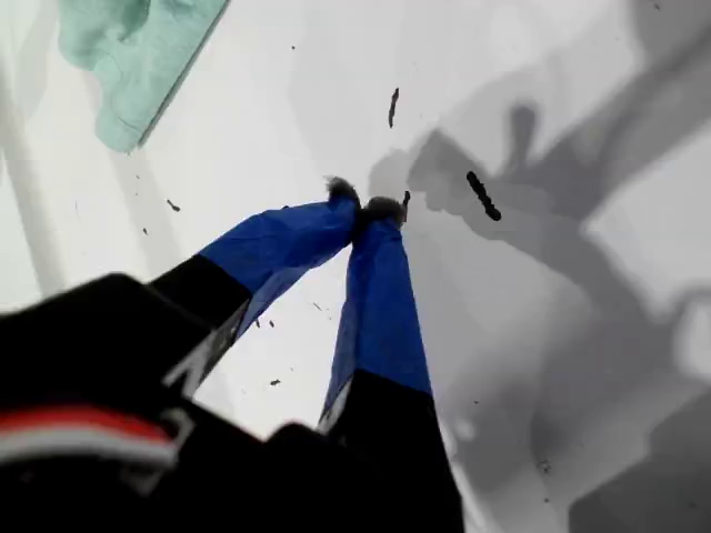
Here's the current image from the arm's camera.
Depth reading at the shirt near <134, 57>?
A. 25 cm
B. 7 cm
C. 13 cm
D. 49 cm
A

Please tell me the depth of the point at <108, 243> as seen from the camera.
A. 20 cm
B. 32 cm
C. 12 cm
B

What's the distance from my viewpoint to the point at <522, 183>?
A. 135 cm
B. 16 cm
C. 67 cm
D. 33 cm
B

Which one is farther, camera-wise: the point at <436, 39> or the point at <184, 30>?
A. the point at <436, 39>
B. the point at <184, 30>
B

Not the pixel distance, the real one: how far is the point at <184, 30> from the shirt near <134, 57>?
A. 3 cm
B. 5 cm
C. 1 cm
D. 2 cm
A

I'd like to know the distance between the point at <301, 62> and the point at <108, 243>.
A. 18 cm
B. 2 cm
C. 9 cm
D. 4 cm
A

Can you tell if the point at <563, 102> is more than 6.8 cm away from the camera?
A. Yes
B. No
A

